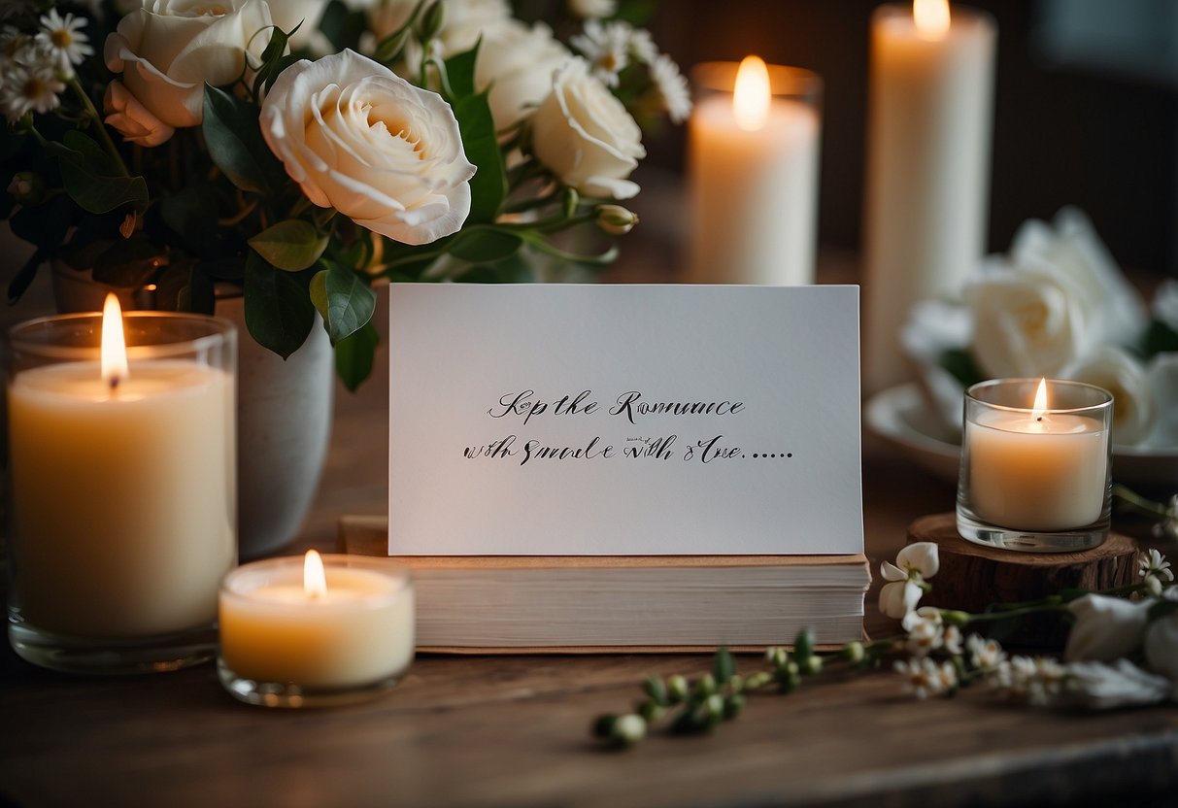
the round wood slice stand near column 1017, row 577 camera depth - 636 millimeters.
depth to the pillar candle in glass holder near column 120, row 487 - 595 millimeters.
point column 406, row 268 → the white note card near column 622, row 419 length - 101 millimeters.
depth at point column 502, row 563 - 624 millimeters.
